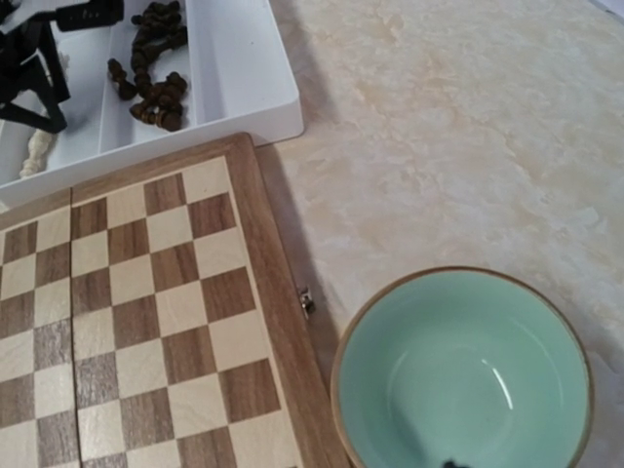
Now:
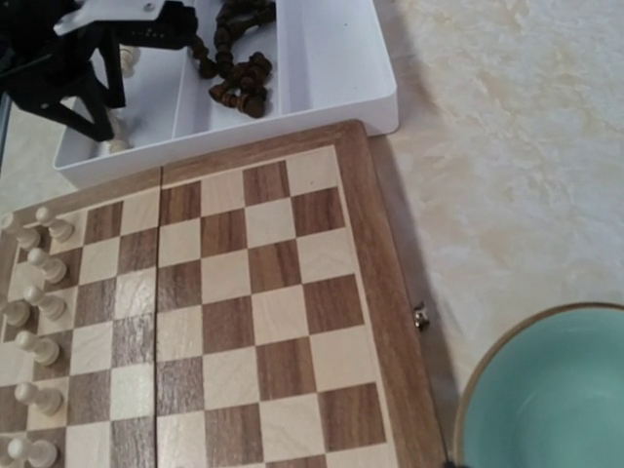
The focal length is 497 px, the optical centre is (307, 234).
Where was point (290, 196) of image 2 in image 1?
[186, 204]
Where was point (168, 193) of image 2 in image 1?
[77, 210]
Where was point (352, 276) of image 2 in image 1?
[243, 268]
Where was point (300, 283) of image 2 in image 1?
[198, 279]
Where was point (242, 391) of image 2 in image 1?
[151, 378]
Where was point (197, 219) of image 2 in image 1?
[104, 232]
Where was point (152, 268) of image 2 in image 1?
[66, 279]
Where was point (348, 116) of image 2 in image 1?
[238, 129]
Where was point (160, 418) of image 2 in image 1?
[80, 411]
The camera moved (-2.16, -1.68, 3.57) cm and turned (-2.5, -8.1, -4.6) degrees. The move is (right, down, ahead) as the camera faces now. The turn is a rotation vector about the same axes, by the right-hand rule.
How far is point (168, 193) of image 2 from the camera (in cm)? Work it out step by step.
Match in image 1: (77, 210)
Lens distortion: too large to triangulate
Depth by eye ≈ 33.1 cm
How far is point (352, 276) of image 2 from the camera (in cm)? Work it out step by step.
Match in image 1: (243, 268)
Lens distortion: small
Without the rotation = (243, 268) rotated by (2.5, 8.1, 4.6) degrees = (312, 244)
Disparity in x = 312 − 352 = -40 px
Pixels from centre = 312 − 307 = 5 px
Depth = (focal length × move right − pixels from centre × move ahead) ÷ disparity = (497 × (-2.16) − 5 × 3.57) ÷ (-40) = (-1073.52 − 17.85) ÷ (-40) = -1091.37 ÷ (-40) = 27.3 cm
